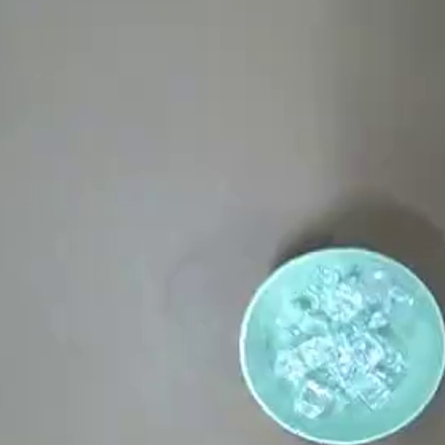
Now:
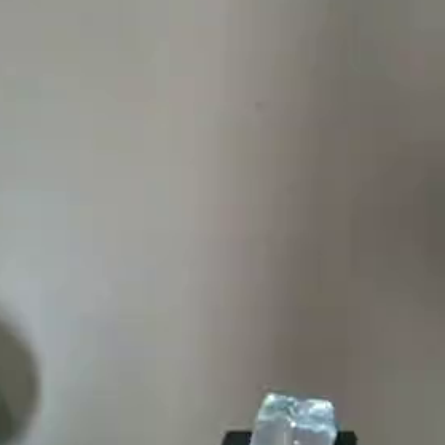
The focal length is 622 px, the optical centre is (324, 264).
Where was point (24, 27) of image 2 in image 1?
out of view
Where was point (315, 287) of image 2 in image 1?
out of view
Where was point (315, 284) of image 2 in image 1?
out of view
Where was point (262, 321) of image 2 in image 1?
out of view
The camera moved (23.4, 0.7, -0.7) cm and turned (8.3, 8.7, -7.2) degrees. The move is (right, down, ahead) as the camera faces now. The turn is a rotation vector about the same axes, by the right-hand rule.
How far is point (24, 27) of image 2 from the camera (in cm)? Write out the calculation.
Same point in image 1: out of view, so can't triangulate
Depth by eye ≈ 44.3 cm
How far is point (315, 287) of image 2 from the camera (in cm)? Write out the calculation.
Same point in image 1: out of view, so can't triangulate
Depth by eye ≈ 48.1 cm
